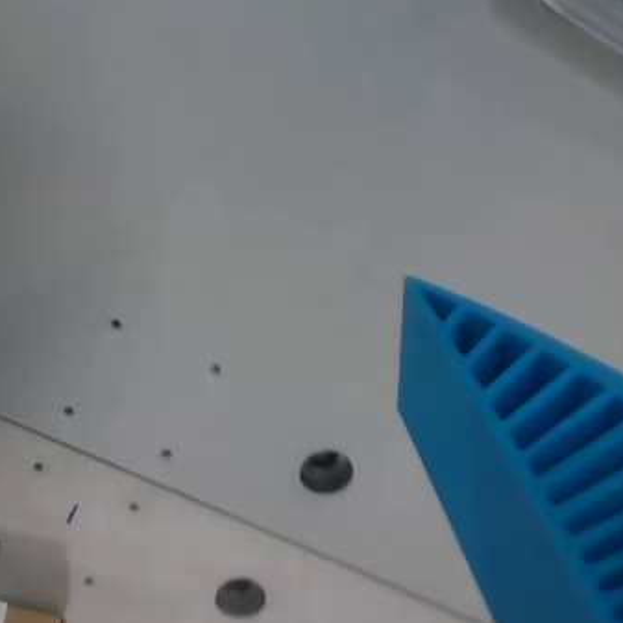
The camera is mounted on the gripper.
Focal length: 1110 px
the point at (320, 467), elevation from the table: 0.0 cm
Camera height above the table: 31.8 cm
